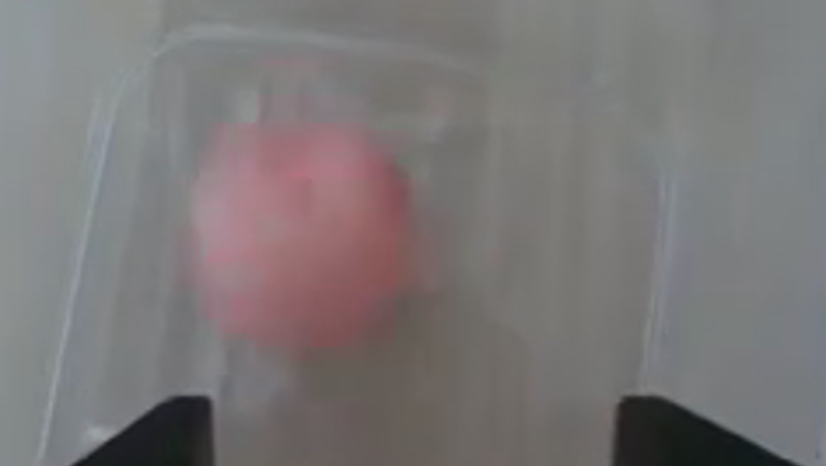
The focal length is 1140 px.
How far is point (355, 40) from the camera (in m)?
0.162
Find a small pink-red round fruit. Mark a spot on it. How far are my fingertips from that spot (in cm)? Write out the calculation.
Where the fingertips would meet: at (425, 457), depth ≈ 11.0 cm
Small pink-red round fruit: at (306, 250), depth ≈ 13.9 cm
Forward = object depth - fingertip depth = 13.9 - 11.0 = 2.9 cm
Right of the fingertips ≈ -1.2 cm
Down from the fingertips ≈ -2.0 cm
Straight-line distance = √(forward² + right² + down²) = √(2.9² + (-1.2)² + (-2.0)²) = 3.7 cm
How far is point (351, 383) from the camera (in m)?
0.157
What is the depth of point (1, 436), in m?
0.160
